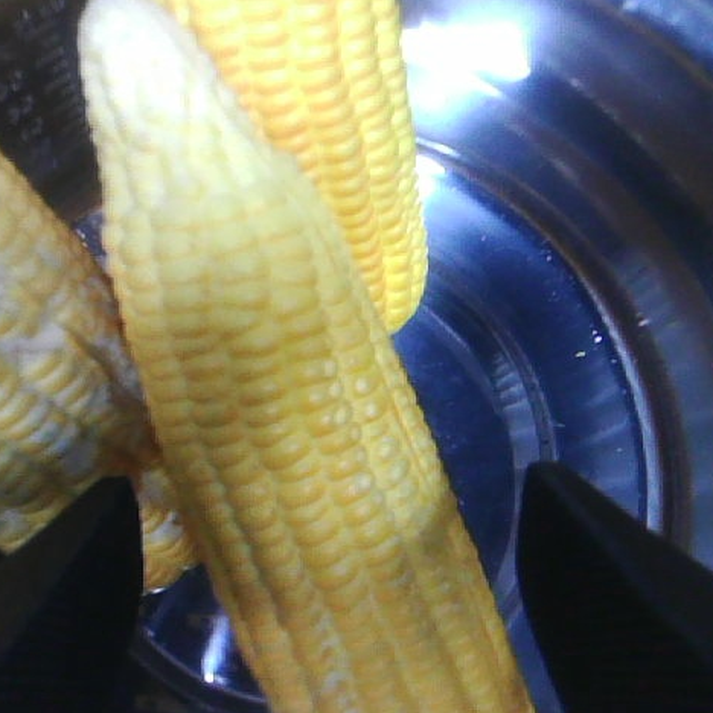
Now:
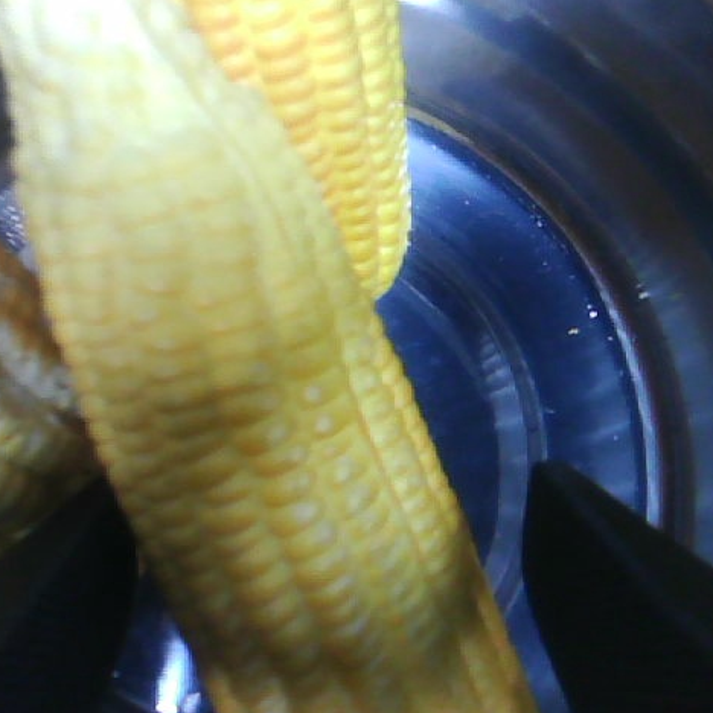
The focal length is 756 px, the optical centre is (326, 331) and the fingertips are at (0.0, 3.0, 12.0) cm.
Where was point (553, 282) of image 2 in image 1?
[562, 310]
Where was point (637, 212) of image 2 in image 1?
[632, 245]
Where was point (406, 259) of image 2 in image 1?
[426, 290]
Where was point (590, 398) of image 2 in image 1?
[595, 413]
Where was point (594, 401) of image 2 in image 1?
[599, 416]
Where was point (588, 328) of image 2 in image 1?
[593, 351]
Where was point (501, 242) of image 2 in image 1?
[515, 275]
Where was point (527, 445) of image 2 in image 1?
[540, 455]
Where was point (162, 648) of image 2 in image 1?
[208, 622]
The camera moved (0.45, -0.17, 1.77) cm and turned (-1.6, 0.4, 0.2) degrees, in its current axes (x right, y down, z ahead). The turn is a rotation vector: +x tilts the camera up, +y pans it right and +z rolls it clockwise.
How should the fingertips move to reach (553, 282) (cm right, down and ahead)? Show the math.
Match in image 1: (562, 310)
Lens distortion: small
Without the rotation = (562, 310) rotated by (1.6, -0.4, -0.2) degrees = (556, 288)
Disparity in y = 288 - 282 = 6 px, too small to triangulate
Depth ≈ 18.9 cm
Right of the camera = (x - centre x) * depth / focal length = (553 - 326) * 18.9 / 756 = 5.7 cm
Down from the camera = (y - centre y) * depth / focal length = (282 - 331) * 18.9 / 756 = -1.2 cm
From the fingertips = (right, down, depth) - fingertips = (5.7, -1.2, 18.9) - (0.0, 3.0, 12.0) = (5.7, -4.2, 6.9) cm
If I closed now, would that point be between the fingertips? no
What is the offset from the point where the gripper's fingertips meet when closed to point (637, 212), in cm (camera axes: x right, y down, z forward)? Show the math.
Match in image 1: (632, 245)
Lens distortion: small, but the parallax is too slight for a reliable depth
Depth ≈ 17.0 cm
Right of the camera = (x - centre x) * depth / focal length = (637 - 326) * 17.0 / 756 = 7.0 cm
Down from the camera = (y - centre y) * depth / focal length = (212 - 331) * 17.0 / 756 = -2.7 cm
From the fingertips = (right, down, depth) - fingertips = (7.0, -2.7, 17.0) - (0.0, 3.0, 12.0) = (7.0, -5.7, 5.0) cm
If I closed now, would that point be between the fingertips? no
